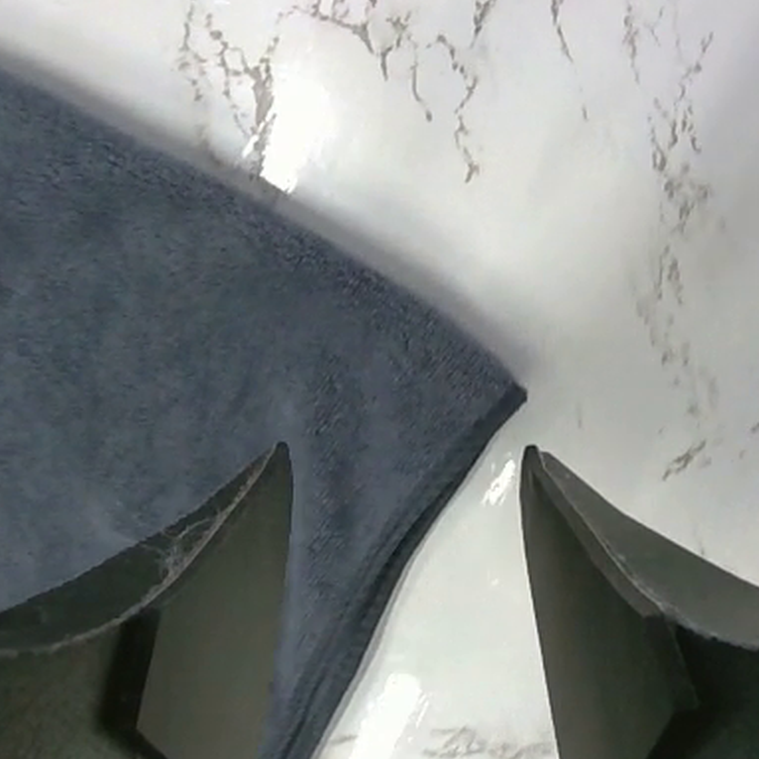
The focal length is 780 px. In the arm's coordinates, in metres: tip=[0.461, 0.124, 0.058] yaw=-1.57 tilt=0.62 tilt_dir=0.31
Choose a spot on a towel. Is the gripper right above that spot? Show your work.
Towel: pixel (52, 333)
Going straight down, the gripper lands at: (444, 397)
Offset right in the picture ~ -0.112 m
Offset up in the picture ~ 0.010 m
Picture right, in the arm's axes = (cos(yaw), sin(yaw)) = (cos(-1.57), sin(-1.57)) = (0.001, -1.000)
Picture up, in the arm's axes = (-sin(yaw), cos(yaw)) = (1.000, 0.001)
Move = offset right * picture right + offset up * picture up = -0.112 * (0.001, -1.000) + 0.010 * (1.000, 0.001) = (0.010, 0.112) m
Target = tip + move = (0.461, 0.124) + (0.010, 0.112) = (0.471, 0.236) m
Length of the move = sqrt(0.010**2 + 0.112**2) = 0.112 m
Lined up (within 0.02 m)? 0.112 >= 0.02, so no
